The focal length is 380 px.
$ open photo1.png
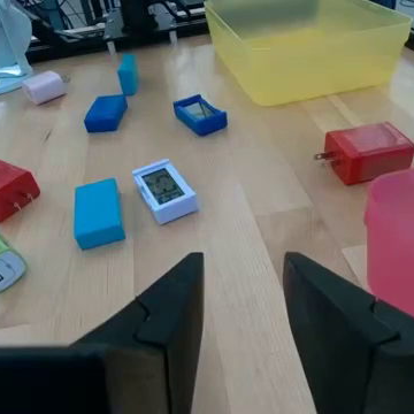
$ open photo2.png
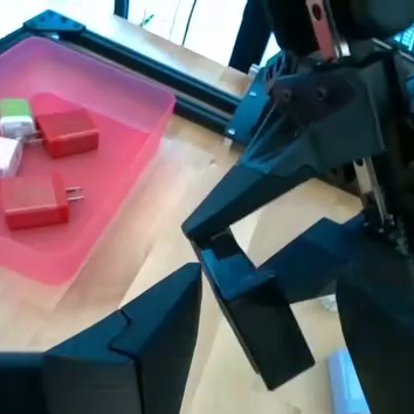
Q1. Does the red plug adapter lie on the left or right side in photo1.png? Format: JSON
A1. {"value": "right"}

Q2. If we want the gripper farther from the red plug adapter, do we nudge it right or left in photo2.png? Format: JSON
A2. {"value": "right"}

